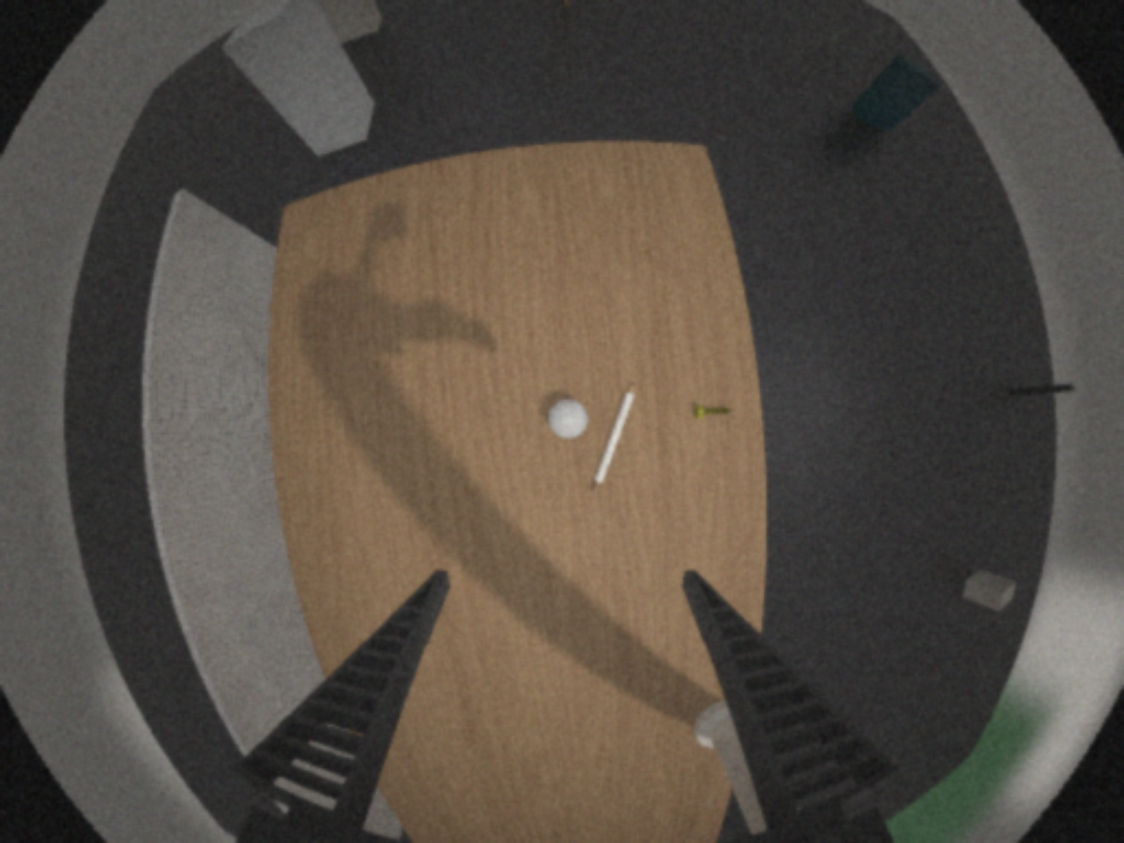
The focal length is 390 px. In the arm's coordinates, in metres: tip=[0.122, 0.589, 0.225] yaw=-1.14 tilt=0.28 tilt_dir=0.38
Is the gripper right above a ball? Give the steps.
Ball: at (567, 418)
Going straight down, the gripper lands at: (561, 477)
Error right in the picture ≈ 0.005 m
Error up in the picture ≈ 0.065 m
Picture right, in the arm's axes = (cos(yaw), sin(yaw)) = (cos(-1.14), sin(-1.14)) = (0.418, -0.909)
Picture up, in the arm's axes = (-sin(yaw), cos(yaw)) = (0.909, 0.418)
Move = error right * picture right + error up * picture up = 0.005 * (0.418, -0.909) + 0.065 * (0.909, 0.418) = (0.061, 0.023) m
New position = tip + move = (0.122, 0.589) + (0.061, 0.023) = (0.183, 0.612) m
Distance to move = sqrt(0.061^2 + 0.023^2) = 0.065 m
Lined up (within 0.02 m)? 0.065 >= 0.02, so no
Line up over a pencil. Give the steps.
Pencil: at (613, 440)
Going straight down, the gripper lands at: (561, 477)
Error right in the picture ≈ 0.055 m
Error up in the picture ≈ 0.042 m
Picture right, in the arm's axes = (cos(yaw), sin(yaw)) = (cos(-1.14), sin(-1.14)) = (0.418, -0.909)
Picture up, in the arm's axes = (-sin(yaw), cos(yaw)) = (0.909, 0.418)
Move = error right * picture right + error up * picture up = 0.055 * (0.418, -0.909) + 0.042 * (0.909, 0.418) = (0.061, -0.032) m
New position = tip + move = (0.122, 0.589) + (0.061, -0.032) = (0.183, 0.557) m
Distance to move = sqrt(0.061^2 + (-0.032)^2) = 0.069 m
Lined up to begin with (within 0.02 m)? 0.069 >= 0.02, so no
